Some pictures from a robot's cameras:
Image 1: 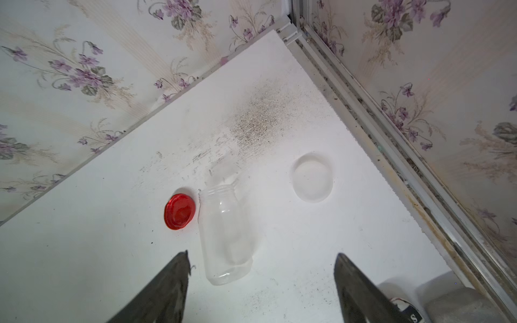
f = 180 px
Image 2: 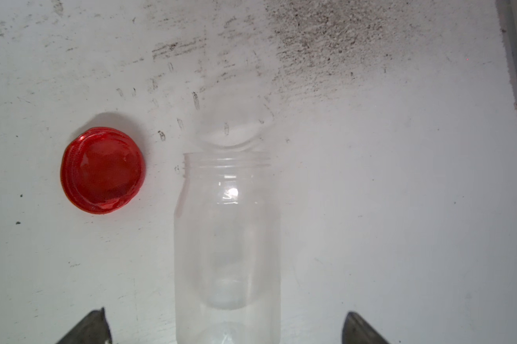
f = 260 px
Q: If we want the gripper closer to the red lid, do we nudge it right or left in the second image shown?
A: left
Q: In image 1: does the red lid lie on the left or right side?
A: left
